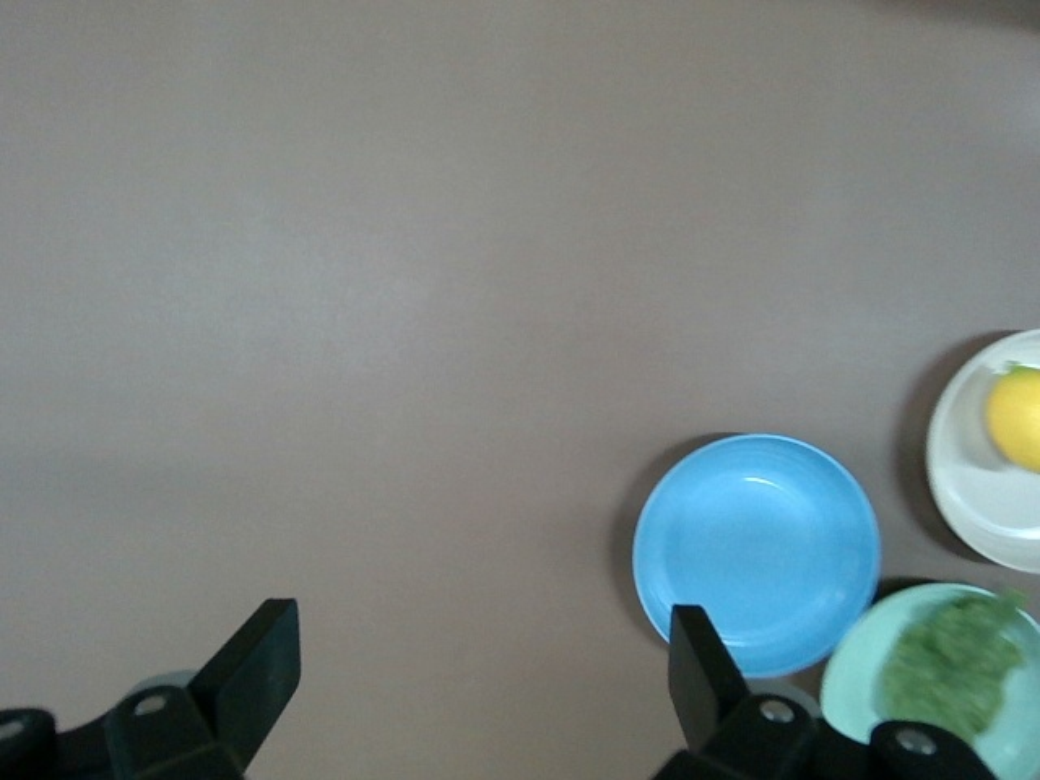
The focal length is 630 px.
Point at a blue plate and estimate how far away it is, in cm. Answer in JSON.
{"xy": [756, 532], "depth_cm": 51.8}
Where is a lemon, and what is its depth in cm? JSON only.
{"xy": [1013, 405], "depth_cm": 48.4}
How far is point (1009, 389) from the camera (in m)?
0.49
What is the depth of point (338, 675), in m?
0.53
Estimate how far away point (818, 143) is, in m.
0.51
